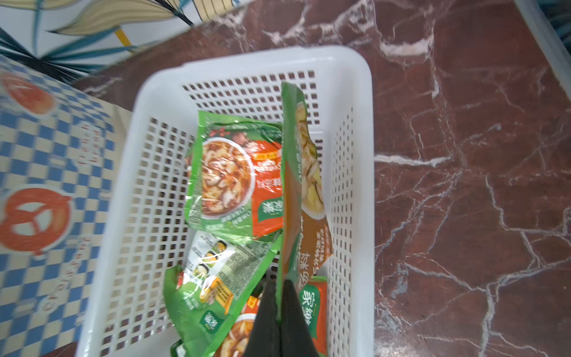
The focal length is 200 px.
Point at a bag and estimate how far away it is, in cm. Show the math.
Pixel: (235, 202)
Edge pixels: (230, 241), (247, 118)
Span in pixels = sqrt((247 - 230)**2 + (241 - 118)**2) = 124 px
Real span ~ 15.3 cm
Depth = focal length * real span / span in pixels = 200 * 15.3 / 124 = 24.7 cm
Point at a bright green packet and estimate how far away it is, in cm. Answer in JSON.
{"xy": [207, 290], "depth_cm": 25.5}
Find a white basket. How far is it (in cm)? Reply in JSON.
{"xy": [233, 84], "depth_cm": 23.6}
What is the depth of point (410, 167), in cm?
24.5
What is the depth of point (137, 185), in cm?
23.4
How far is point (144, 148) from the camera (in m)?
0.241
